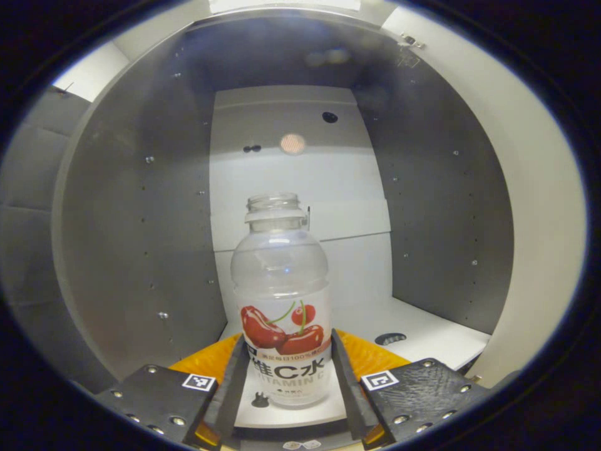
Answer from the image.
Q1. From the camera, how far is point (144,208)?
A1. 0.142 meters.

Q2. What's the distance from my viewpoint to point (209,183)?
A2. 0.364 meters from the camera.

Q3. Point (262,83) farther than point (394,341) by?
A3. Around 0.172 meters deeper.

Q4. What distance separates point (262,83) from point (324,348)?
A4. approx 0.611 meters

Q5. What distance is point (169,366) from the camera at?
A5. That's 0.113 meters.

